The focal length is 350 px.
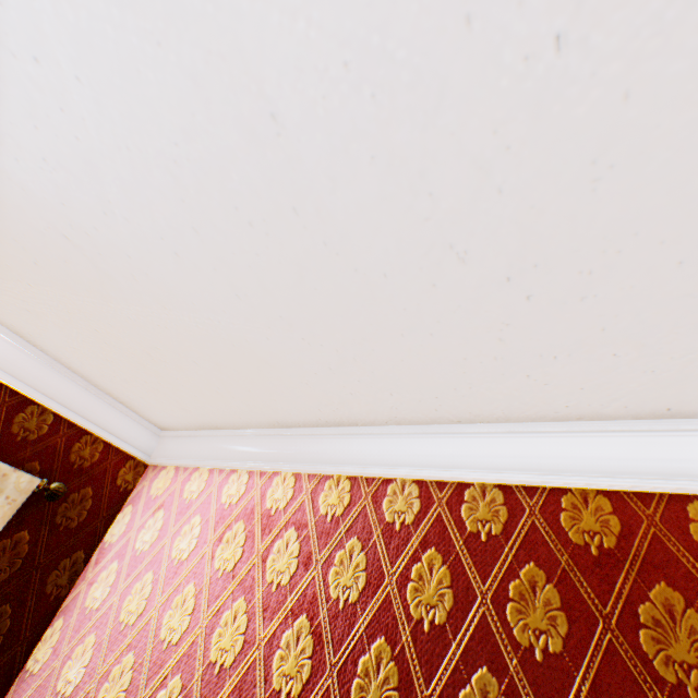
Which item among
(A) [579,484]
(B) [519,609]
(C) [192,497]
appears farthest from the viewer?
(C) [192,497]

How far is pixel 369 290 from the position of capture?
1.12 meters

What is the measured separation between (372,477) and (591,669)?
99 cm

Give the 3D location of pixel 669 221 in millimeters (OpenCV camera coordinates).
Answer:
(706, -280, 770)

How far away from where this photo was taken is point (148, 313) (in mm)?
1515

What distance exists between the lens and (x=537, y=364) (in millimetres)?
1194

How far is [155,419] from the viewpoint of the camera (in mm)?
2500

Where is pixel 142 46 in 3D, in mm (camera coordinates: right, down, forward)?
(-447, -654, 754)

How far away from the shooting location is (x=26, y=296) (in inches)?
64.8

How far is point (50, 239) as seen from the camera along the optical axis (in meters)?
1.30

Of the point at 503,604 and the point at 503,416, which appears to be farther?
the point at 503,416

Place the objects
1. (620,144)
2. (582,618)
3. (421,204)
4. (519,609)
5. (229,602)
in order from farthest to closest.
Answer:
(229,602)
(519,609)
(582,618)
(421,204)
(620,144)

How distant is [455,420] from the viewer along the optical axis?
1578 millimetres

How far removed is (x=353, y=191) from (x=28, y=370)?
230 cm

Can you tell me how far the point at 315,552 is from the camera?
5.33ft

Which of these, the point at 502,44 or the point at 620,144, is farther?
the point at 620,144

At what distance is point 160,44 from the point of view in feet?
2.44

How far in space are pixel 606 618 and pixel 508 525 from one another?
0.36m

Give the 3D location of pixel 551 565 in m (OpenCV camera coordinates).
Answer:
(0.71, 0.76, 1.22)

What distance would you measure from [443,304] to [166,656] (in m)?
2.00

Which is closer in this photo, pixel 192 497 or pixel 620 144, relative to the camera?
pixel 620 144

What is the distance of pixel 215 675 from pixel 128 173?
6.34 ft

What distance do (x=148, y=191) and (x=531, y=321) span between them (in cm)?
121
